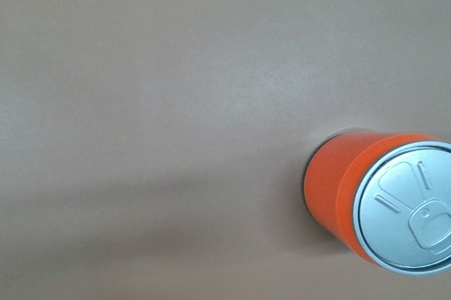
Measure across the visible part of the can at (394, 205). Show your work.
Real size: about 16.6 cm
Endpoints: (372, 263), (422, 134)
Size in pixels = sqrt((422 - 372)^2 + (263 - 134)^2) = 138 px
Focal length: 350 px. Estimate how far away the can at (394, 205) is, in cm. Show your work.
Depth = focal length * real size / size in pixels = 350 * 16.6 / 138 = 42.1 cm
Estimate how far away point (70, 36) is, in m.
0.567
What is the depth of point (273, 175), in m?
0.605
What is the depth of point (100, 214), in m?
0.626
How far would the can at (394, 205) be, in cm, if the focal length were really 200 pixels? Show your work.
Depth = focal length * real size / size in pixels = 200 * 16.6 / 138 = 24.1 cm
